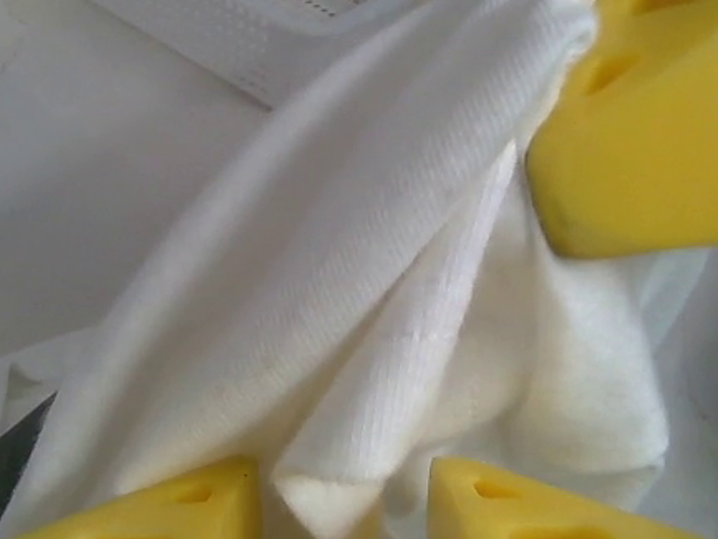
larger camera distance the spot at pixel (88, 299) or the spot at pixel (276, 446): the spot at pixel (88, 299)
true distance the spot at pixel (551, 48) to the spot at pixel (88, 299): 357 mm
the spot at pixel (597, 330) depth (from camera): 82 mm
